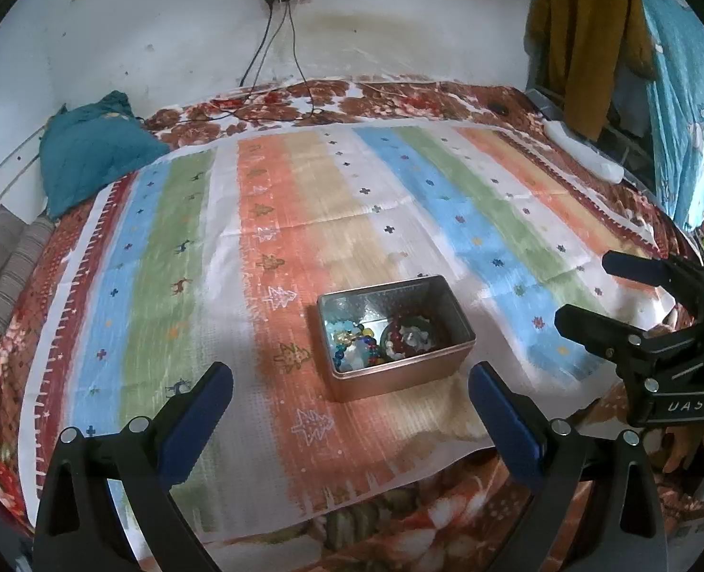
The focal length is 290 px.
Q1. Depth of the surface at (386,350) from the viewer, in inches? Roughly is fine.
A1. 12 in

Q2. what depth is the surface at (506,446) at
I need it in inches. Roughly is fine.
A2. 3 in

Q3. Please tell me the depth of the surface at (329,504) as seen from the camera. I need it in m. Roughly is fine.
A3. 0.20 m

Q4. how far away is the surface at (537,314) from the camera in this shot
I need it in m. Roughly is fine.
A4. 0.35 m

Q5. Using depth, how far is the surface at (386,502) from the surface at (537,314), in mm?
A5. 326 mm

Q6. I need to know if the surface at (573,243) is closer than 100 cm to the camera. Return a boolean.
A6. true

